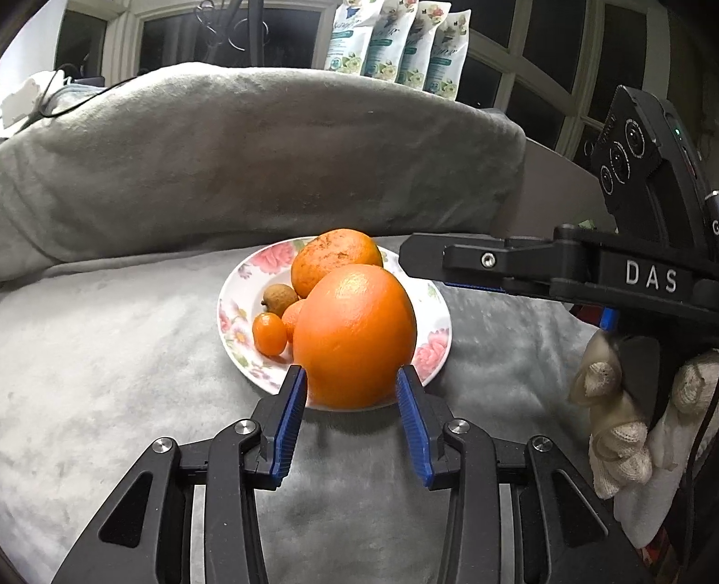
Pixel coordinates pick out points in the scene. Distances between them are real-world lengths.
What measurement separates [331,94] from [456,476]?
0.987 feet

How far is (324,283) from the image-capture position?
13.8 centimetres

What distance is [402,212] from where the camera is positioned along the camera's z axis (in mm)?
359

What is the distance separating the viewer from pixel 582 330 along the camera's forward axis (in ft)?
0.904

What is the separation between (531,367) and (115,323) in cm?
37.7

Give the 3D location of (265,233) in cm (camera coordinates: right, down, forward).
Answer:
(-10.5, -6.6, 30.3)

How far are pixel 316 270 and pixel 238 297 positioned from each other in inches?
2.54

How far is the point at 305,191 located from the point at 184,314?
17.6 cm

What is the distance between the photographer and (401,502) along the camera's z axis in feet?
0.426

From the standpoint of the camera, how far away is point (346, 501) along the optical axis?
12.7 centimetres

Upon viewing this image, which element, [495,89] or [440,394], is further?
[495,89]

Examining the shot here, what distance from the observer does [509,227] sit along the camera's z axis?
0.478 meters

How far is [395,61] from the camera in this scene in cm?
35.8

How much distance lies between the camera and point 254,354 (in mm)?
172

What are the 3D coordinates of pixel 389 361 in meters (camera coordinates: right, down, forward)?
(0.014, 0.031, 0.127)

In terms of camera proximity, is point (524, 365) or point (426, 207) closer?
point (524, 365)

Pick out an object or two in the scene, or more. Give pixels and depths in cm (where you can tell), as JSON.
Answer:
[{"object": "kumquat", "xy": [268, 333], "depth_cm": 17.1}, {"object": "large smooth orange", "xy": [356, 335], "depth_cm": 12.1}, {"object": "padded backrest", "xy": [265, 154], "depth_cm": 24.2}, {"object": "floral plate", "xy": [434, 348], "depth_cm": 19.7}, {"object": "small brown fruit", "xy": [279, 300], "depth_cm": 20.9}, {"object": "grey blanket-covered seat", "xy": [103, 362]}]

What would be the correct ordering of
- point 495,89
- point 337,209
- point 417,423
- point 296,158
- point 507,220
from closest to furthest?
point 417,423 < point 296,158 < point 337,209 < point 507,220 < point 495,89
